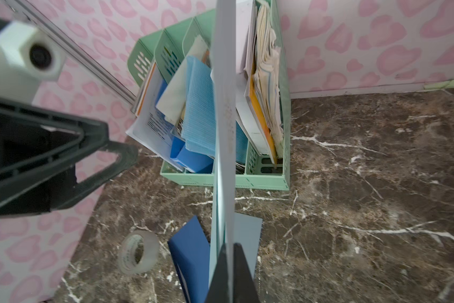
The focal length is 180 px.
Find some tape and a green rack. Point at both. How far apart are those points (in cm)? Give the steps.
Tape: at (129, 267), depth ≈ 47.2 cm
Green rack: at (165, 46), depth ≈ 40.0 cm
Offset across the image ≈ 51.9 cm
Depth offset = 47.2 − 40.0 = 7.2 cm
Total distance = √(offset across the image² + depth offset²) = √(51.9² + 7.2²) = 52.4 cm
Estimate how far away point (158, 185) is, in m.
0.59
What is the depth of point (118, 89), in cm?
72.9
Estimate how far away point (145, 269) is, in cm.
46.9
